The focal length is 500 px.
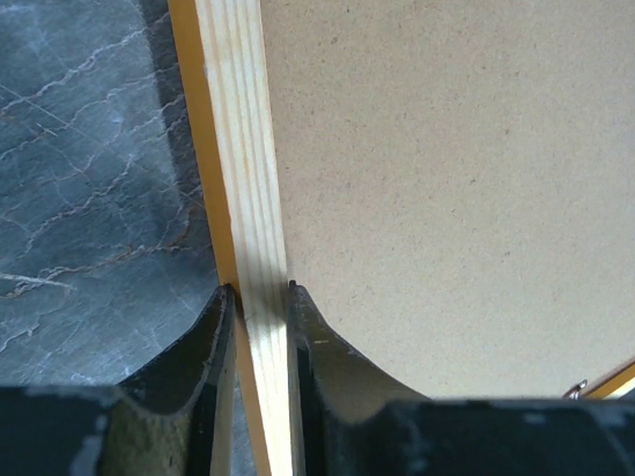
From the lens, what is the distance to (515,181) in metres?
0.203

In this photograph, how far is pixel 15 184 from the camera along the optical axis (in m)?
0.110

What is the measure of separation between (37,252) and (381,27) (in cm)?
10.9

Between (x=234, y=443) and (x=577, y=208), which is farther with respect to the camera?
(x=577, y=208)

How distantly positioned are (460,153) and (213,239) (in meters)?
0.093

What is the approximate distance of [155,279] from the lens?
0.465ft

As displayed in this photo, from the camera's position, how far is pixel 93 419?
0.033m

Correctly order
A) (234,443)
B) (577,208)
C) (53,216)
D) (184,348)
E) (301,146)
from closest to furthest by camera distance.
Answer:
1. (184,348)
2. (53,216)
3. (301,146)
4. (234,443)
5. (577,208)

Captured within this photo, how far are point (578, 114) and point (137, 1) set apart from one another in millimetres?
174

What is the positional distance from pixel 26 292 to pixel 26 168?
34mm

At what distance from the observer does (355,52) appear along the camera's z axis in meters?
0.138

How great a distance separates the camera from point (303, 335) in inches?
4.05

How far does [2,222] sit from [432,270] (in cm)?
14.7

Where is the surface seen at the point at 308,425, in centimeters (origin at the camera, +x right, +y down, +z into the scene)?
(-0.2, 2.8, 7.4)

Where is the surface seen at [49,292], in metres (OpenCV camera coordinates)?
(-0.071, 0.014, 0.125)

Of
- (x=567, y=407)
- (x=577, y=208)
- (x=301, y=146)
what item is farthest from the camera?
(x=577, y=208)

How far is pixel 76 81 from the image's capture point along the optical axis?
0.108 m

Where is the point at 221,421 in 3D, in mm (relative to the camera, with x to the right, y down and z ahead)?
(-17, 32, 85)

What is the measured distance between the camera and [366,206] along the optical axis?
0.164m

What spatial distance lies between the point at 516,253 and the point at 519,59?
0.085 meters

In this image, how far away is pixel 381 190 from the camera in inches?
6.49

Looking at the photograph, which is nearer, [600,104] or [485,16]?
[485,16]

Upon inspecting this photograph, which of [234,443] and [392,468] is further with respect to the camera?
[234,443]
